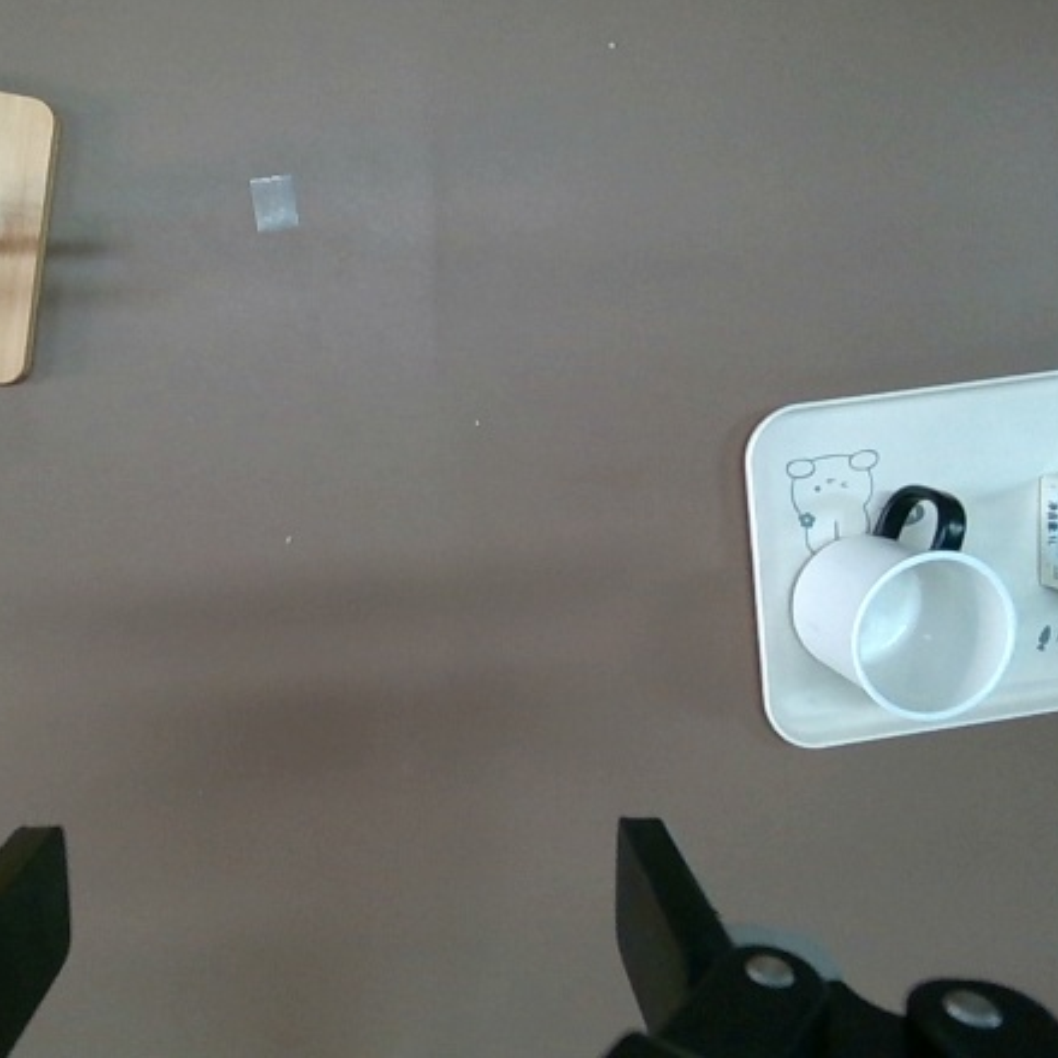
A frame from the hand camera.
Which way across the photo must the small pale scrap be dragged so that it reaches the cup? Answer right or left.
=> Right.
If the robot picked up the tray at (979, 438), which way would it have to carry it in the image to reach the small pale scrap, down or up?
=> Up.
Keeping the small pale scrap where it is, which way must the tray at (979, 438) be moved to reach it, right or left?
=> Left.
Does the cup measure narrower than 6.3cm?
=> No.
Determine whether the black handle must move left or right to become horizontally centred in the image.
=> Left.
To put the black handle at the small pale scrap, which way in the frame must it move? Answer with up or down.
=> Up.
